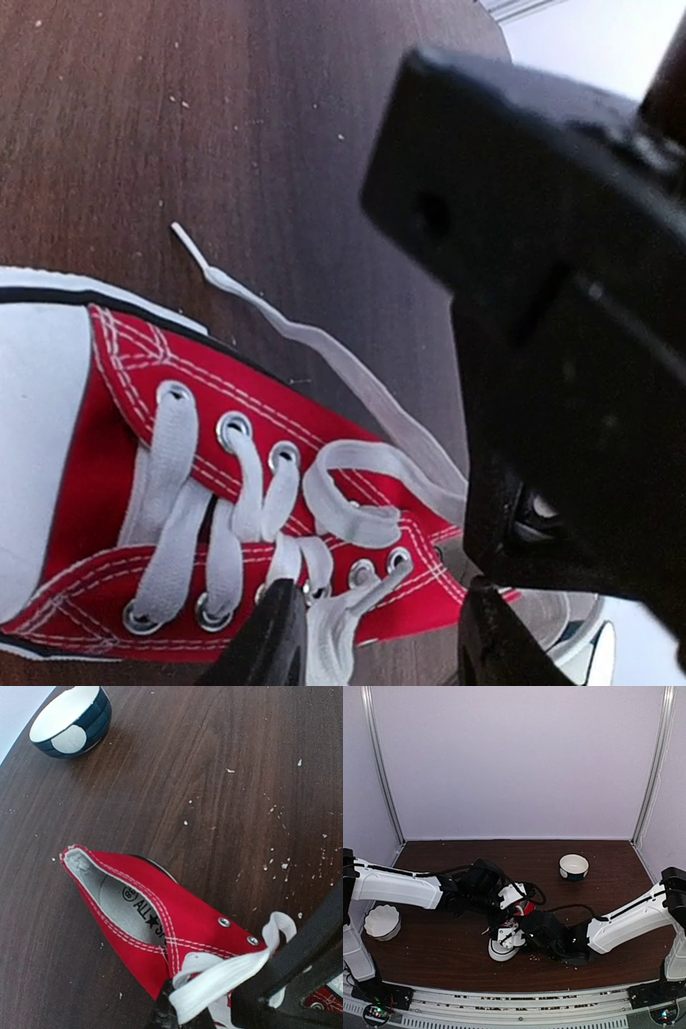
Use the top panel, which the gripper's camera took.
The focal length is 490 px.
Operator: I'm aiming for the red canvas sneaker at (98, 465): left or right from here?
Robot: left
